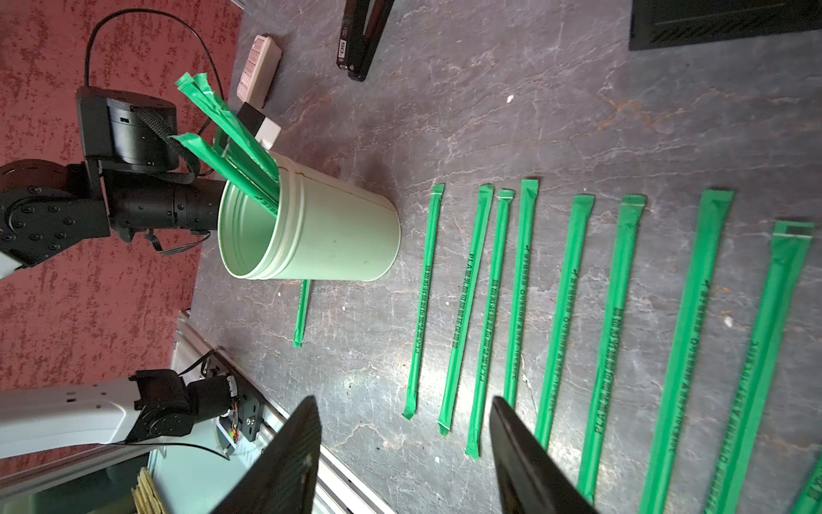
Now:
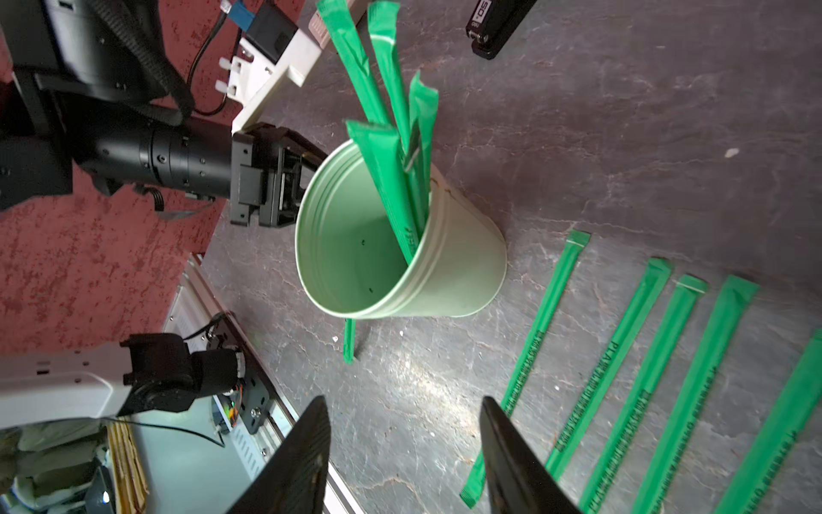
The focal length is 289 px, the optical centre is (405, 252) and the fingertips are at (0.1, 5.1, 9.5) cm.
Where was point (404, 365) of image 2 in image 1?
[349, 332]
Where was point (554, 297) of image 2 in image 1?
[431, 237]
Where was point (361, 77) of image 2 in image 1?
[216, 117]
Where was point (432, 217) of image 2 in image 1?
[284, 190]
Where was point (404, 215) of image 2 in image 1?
[249, 186]
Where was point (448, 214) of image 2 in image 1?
[302, 187]
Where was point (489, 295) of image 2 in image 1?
[393, 253]
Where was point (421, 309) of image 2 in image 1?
[327, 271]
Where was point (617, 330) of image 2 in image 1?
[472, 245]
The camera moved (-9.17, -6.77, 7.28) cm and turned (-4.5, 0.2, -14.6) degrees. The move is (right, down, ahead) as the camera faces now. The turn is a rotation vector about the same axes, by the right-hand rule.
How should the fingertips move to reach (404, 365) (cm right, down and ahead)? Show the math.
In image 1: (349, 332)
Lens distortion: small
Corrected for the turn = (349, 332) rotated by (4.5, -0.2, 14.6) degrees = (334, 292)
Disparity in y = 292 - 365 = -73 px
Pixels from centre = 292 - 252 = 40 px
Depth = (focal length * move down - pixels from centre * move ahead) / disparity = (289 * (-6.77) - 40 * 7.28) / (-73) = (-1956.53 - 291.2) / (-73) = -2247.73 / (-73) = 30.8 cm
Right of the camera ≈ -0.1 cm
Down from the camera ≈ 11.3 cm
From the fingertips = (right, down, depth) - fingertips = (-0.1, 11.3, 30.8) - (0.1, 5.1, 9.5) = (-0.2, 6.2, 21.3) cm
Is that point where the fingertips would close? no
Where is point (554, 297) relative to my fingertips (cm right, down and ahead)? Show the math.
In image 1: (431, 237)
Lens distortion: small
Corrected for the turn = (431, 237) rotated by (4.5, -0.2, 14.6) degrees = (436, 221)
Disparity in x = 436 - 554 = -118 px
Pixels from centre = 436 - 405 = 31 px
Depth = (focal length * move right - pixels from centre * move ahead) / disparity = (289 * (-9.17) - 31 * 7.28) / (-118) = (-2650.13 - 225.68) / (-118) = -2875.81 / (-118) = 24.4 cm
Right of the camera ≈ 12.6 cm
Down from the camera ≈ 3.6 cm
From the fingertips = (right, down, depth) - fingertips = (12.6, 3.6, 24.4) - (0.1, 5.1, 9.5) = (12.5, -1.5, 14.9) cm
Is that point where the fingertips would close? no
